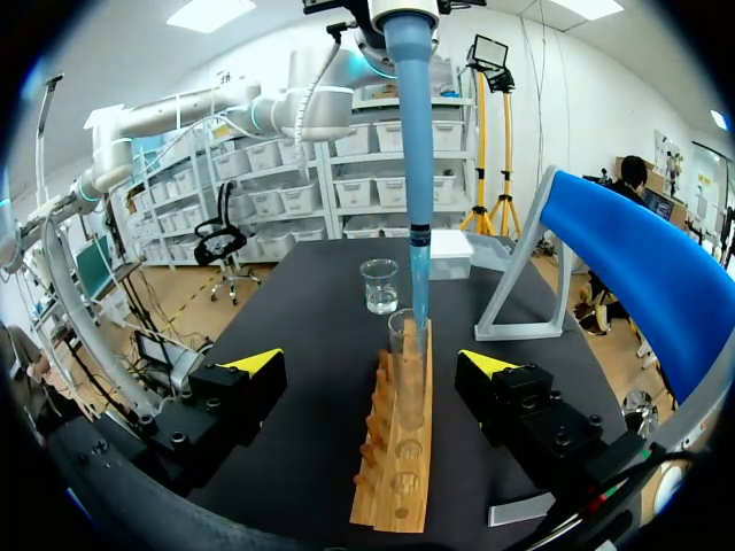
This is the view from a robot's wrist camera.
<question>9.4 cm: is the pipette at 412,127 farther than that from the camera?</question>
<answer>No.</answer>
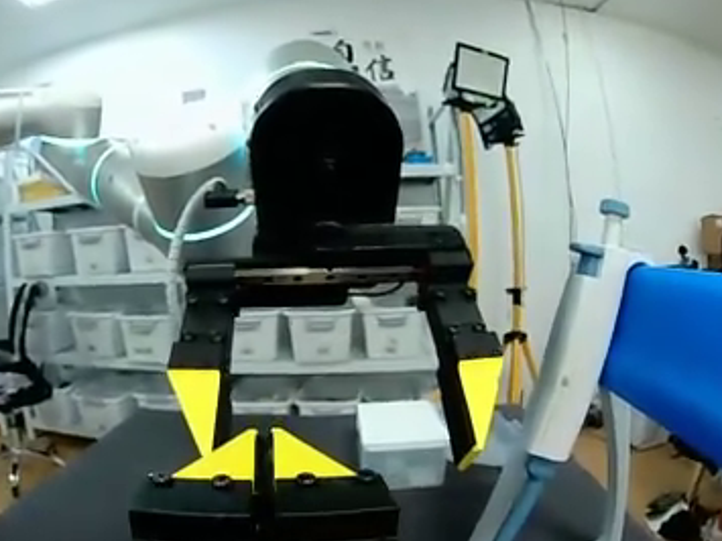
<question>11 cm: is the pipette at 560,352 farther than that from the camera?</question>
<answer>Yes.</answer>
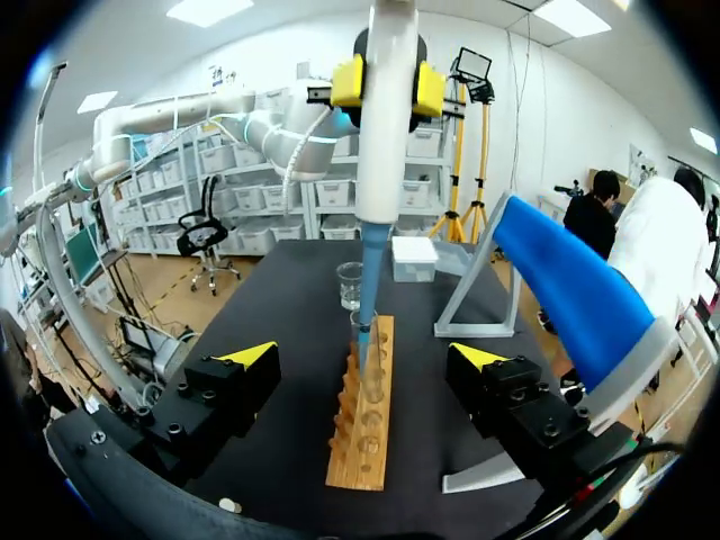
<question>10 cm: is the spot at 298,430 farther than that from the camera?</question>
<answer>Yes.</answer>
